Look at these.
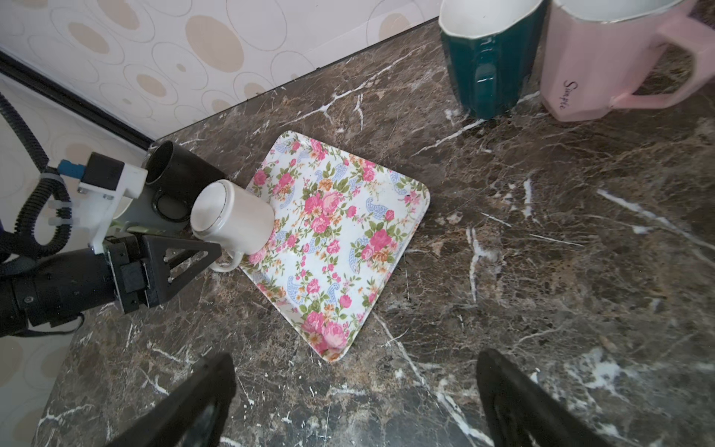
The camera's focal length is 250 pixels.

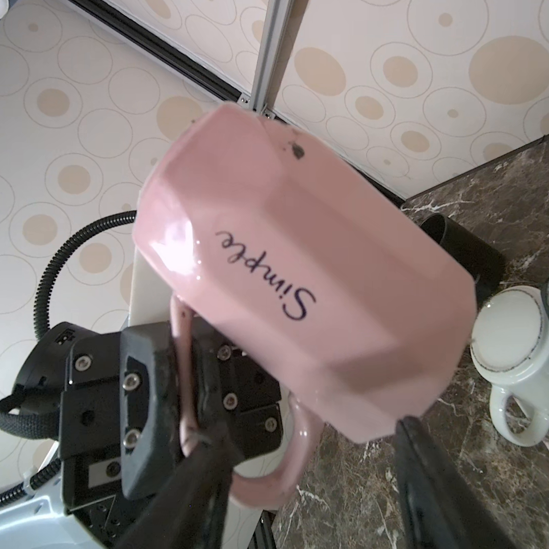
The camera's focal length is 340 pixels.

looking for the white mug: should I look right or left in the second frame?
Right
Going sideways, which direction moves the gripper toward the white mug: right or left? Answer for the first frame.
Left
